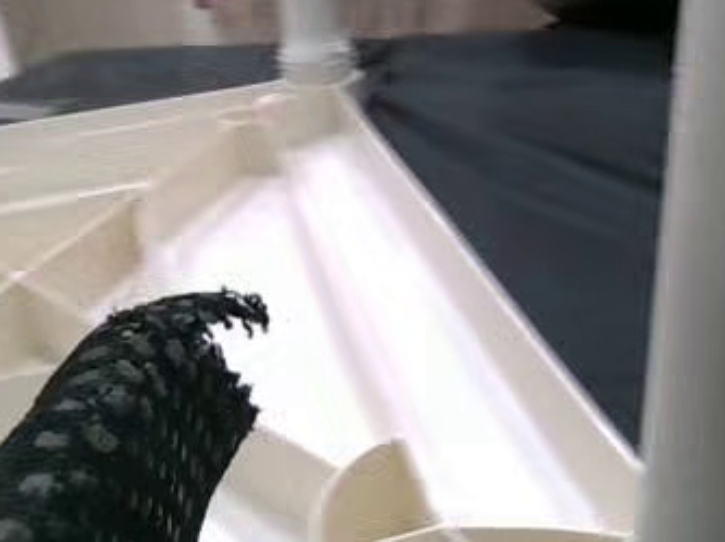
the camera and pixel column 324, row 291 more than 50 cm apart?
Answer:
no
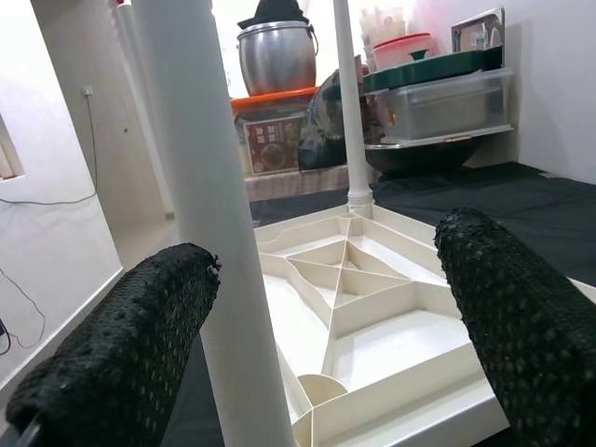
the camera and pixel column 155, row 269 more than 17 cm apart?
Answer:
no
